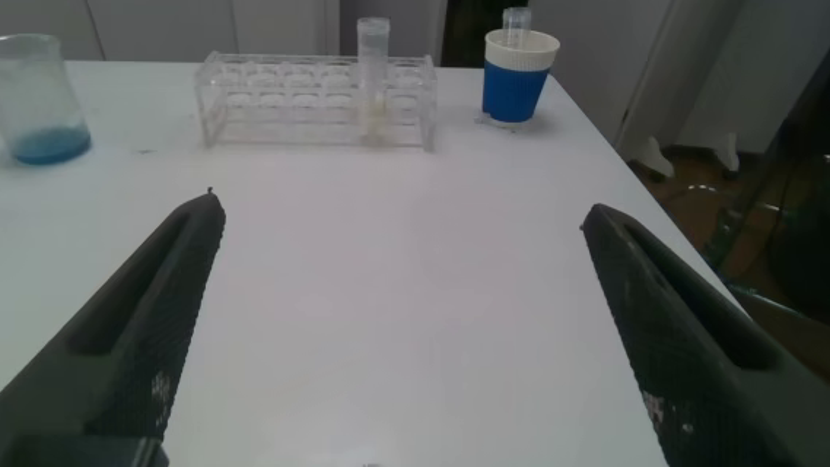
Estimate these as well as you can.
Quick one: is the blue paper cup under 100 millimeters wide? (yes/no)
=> yes
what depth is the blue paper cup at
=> About 492 millimeters from the camera.
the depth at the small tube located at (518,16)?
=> Around 519 millimeters.
